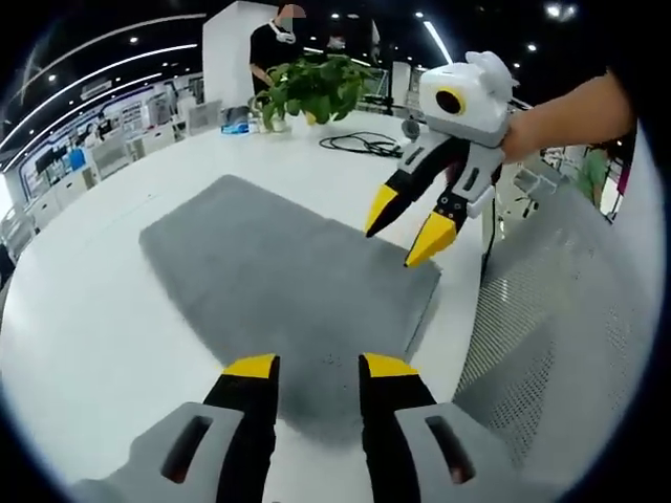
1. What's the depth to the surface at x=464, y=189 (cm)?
about 15.3 cm
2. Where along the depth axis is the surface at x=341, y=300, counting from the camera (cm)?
about 20.3 cm
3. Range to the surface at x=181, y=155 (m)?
about 0.583 m
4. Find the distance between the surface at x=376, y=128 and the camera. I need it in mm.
about 889 mm
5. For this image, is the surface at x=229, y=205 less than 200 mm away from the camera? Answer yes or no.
no
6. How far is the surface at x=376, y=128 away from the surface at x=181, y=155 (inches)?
about 32.3 in
